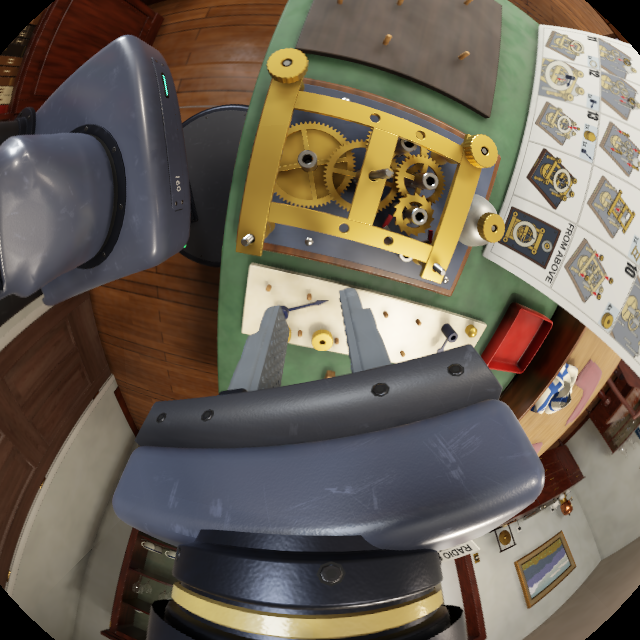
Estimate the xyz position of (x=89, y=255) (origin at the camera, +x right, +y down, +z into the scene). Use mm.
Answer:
(-225, -63, 165)

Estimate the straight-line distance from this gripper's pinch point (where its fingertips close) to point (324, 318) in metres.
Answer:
0.14

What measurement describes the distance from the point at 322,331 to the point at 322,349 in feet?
0.08

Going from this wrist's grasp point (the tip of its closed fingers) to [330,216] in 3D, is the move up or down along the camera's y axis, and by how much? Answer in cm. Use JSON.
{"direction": "up", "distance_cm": 6.6}

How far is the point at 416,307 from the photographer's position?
0.29 m

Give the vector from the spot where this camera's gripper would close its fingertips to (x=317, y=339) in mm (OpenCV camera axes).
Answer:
(1, 28, 136)

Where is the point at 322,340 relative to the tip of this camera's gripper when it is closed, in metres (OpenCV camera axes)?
(0.007, 0.031, 0.149)

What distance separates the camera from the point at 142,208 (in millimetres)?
171

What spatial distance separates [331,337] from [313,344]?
0.02 meters

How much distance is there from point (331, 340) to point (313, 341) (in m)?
0.02

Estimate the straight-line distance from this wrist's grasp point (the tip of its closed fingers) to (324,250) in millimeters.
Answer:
104

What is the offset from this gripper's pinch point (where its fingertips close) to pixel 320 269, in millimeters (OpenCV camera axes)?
(5, -50, 118)

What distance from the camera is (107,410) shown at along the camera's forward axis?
1.37 m

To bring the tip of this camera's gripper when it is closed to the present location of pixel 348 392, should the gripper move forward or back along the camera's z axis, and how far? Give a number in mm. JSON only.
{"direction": "back", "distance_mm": 94}

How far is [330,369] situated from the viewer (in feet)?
1.14

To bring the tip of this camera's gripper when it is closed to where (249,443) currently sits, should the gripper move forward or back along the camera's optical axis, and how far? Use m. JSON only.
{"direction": "back", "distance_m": 0.101}

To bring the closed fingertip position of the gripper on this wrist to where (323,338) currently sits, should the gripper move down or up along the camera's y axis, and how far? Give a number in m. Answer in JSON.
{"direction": "down", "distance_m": 0.027}

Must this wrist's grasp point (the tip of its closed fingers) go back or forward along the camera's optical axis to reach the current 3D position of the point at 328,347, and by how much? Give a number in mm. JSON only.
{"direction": "forward", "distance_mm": 142}

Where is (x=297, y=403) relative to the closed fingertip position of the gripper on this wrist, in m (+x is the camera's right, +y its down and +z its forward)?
(-0.002, 0.028, -0.093)

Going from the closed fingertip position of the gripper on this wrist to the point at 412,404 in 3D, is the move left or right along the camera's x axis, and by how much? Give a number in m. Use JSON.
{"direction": "right", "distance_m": 0.026}
